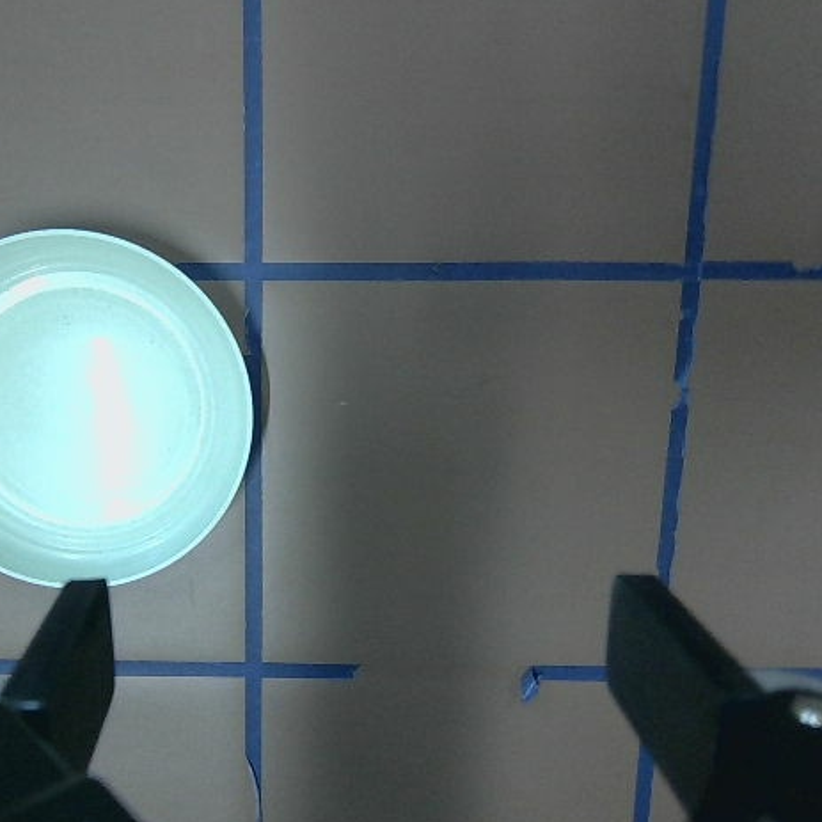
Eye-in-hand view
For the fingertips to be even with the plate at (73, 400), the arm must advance 30.6 cm.
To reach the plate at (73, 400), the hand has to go left.
